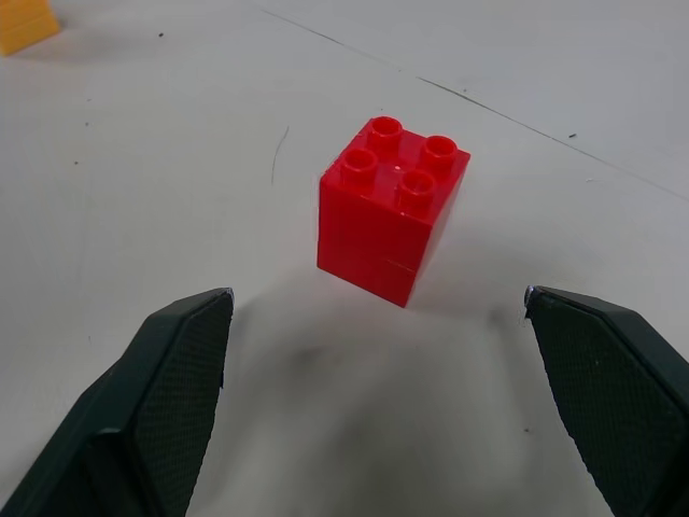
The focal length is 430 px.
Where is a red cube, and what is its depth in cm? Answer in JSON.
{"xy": [389, 191], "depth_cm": 10.1}
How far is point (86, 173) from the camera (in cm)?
14.6
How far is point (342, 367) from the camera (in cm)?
10.9
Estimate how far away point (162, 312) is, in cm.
7.7
